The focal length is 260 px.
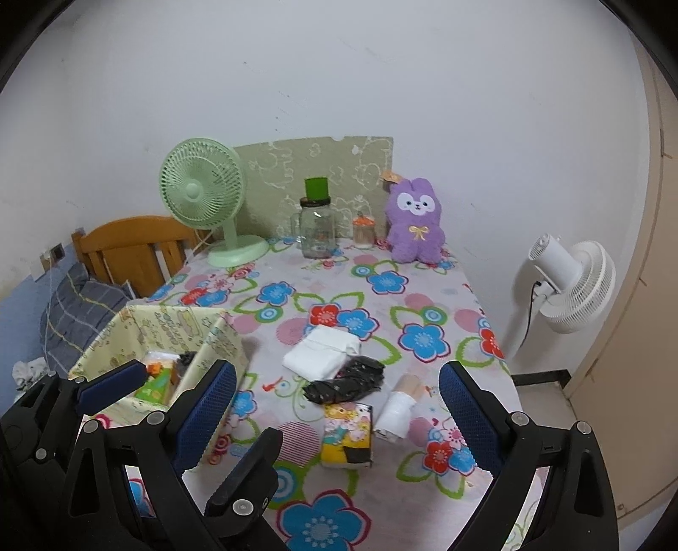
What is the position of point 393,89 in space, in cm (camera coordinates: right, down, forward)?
(14.0, -49.5, 49.2)

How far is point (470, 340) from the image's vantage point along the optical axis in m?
0.364

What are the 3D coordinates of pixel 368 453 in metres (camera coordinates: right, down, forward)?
(0.031, 0.156, 0.215)

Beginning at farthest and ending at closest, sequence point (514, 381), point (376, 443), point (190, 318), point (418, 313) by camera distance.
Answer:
point (514, 381), point (418, 313), point (190, 318), point (376, 443)

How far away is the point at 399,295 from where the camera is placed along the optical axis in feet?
1.556

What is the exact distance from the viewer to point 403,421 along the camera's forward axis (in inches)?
9.76

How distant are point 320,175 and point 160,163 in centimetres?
55.3

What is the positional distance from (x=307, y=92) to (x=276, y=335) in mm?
587

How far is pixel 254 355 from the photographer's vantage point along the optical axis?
0.359 metres

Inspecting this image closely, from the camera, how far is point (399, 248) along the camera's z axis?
573mm

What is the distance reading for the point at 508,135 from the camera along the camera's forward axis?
0.494 m

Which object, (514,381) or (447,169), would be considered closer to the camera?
(447,169)

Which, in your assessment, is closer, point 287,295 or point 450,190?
point 287,295

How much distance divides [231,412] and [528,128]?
903mm

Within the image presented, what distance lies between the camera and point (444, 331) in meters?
0.385

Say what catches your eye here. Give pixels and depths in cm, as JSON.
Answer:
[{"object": "yellow cartoon pack", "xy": [348, 436], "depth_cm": 22.9}, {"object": "small orange-capped jar", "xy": [364, 231], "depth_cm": 62.7}, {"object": "floral tablecloth", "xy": [428, 339], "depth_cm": 37.3}, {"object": "purple plush", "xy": [415, 221], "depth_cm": 55.5}, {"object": "folded white cloth", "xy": [321, 352], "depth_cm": 33.2}, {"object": "yellow fabric-lined basket", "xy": [169, 316], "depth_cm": 30.2}]

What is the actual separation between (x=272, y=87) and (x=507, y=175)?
26.47 inches

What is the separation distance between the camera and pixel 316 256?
611mm
